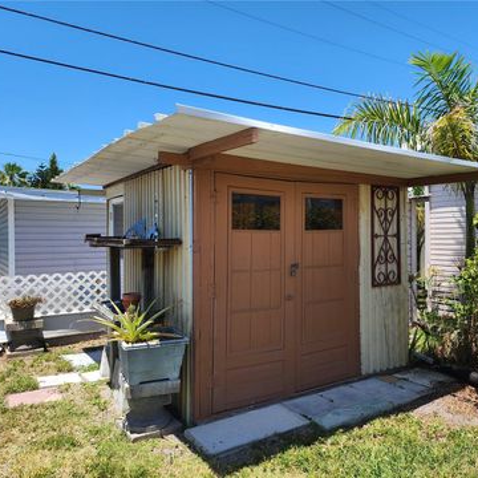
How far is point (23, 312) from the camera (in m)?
6.289
